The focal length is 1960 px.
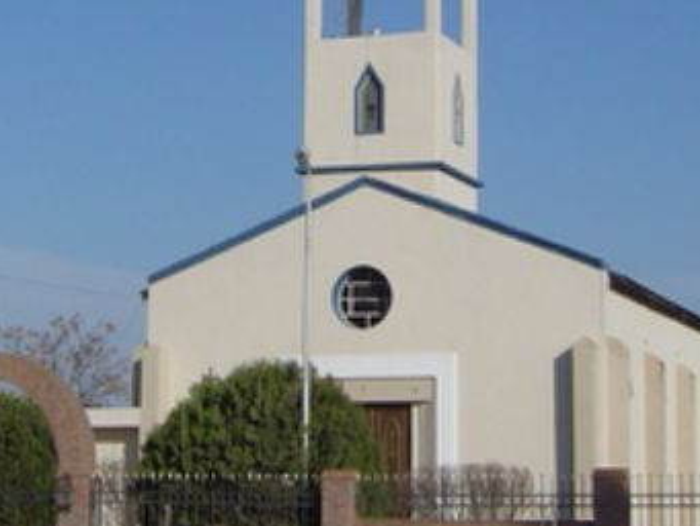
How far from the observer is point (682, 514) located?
3758 centimetres

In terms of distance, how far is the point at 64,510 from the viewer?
89.4 ft

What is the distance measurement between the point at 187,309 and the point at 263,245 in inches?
75.8

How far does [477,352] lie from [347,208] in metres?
3.67

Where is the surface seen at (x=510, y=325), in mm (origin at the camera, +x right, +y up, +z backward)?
(2824, -1101, -34545)

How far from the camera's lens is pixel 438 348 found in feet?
115

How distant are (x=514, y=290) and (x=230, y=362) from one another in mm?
5479

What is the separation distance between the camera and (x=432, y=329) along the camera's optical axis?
3509 cm

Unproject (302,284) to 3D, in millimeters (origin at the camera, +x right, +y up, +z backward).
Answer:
(-860, -391, -35726)

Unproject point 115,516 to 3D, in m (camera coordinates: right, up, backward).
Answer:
(-3.48, -3.76, -29.33)

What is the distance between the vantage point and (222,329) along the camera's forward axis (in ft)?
119

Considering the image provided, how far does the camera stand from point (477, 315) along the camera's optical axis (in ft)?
114

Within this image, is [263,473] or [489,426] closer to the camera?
[263,473]

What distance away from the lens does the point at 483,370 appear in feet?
114

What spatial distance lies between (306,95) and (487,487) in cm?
1085

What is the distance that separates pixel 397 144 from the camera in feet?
123

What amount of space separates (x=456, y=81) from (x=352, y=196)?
401 cm

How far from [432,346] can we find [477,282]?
4.58 ft

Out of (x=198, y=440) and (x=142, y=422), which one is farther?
(x=142, y=422)

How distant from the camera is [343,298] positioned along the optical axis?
118 feet
